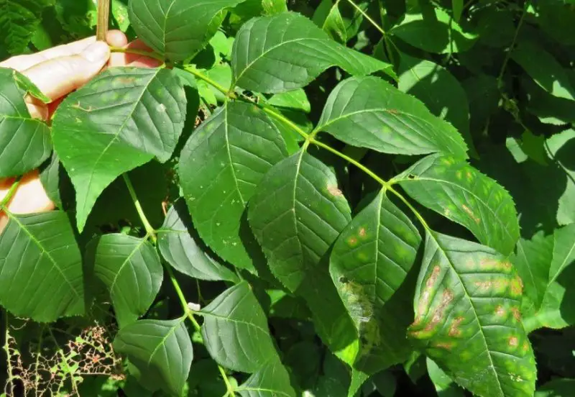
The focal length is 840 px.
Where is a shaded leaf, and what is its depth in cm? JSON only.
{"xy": [228, 175], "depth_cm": 55.1}
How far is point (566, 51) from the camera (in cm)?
75.6
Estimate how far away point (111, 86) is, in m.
0.560
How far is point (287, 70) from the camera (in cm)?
55.1
